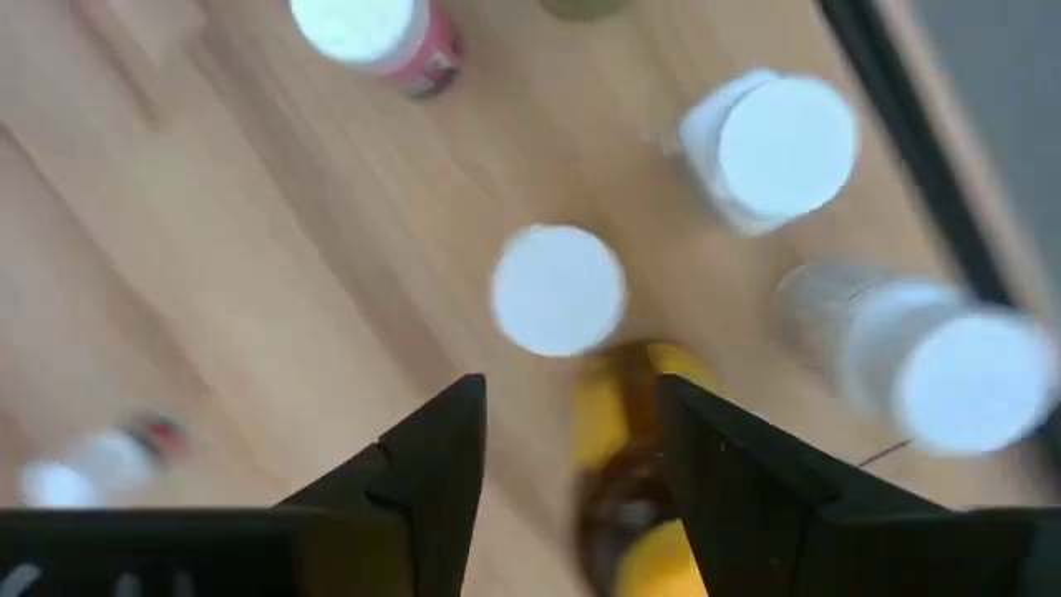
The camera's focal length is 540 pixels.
width across the white cap @ (557, 291) (meters) ... 0.045
est. distance the amber bottle @ (630, 473) to the white cap @ (557, 291) (meters) ... 0.063
